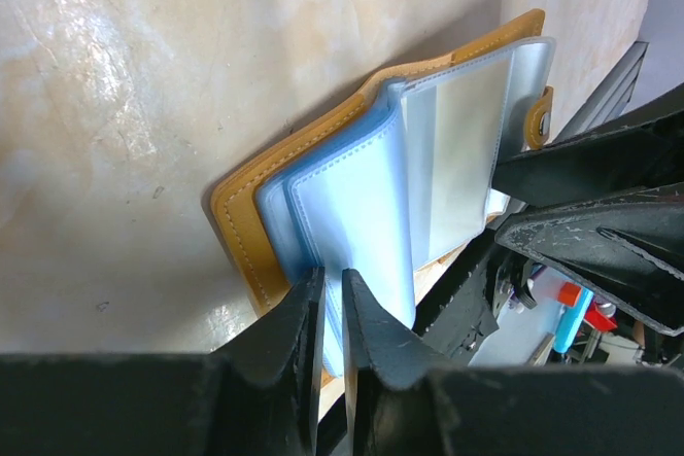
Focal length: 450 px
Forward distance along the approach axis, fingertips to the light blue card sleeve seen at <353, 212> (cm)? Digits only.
1.1
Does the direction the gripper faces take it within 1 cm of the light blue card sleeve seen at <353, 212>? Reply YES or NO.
NO
